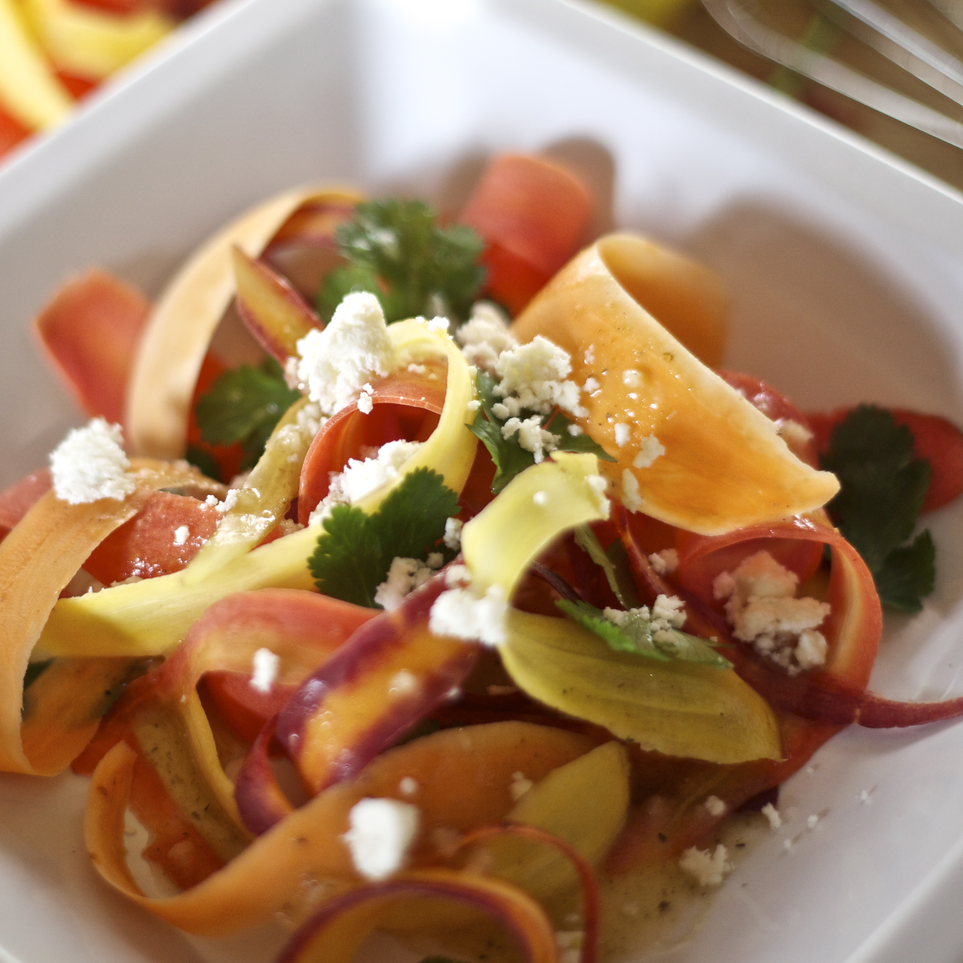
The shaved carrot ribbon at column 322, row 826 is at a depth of 28 cm.
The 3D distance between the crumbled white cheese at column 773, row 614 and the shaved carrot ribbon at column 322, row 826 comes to 8 cm.
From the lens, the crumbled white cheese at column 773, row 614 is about 32 cm away.
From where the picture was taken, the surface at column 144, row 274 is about 39 cm away.
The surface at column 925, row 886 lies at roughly 28 cm from the camera.
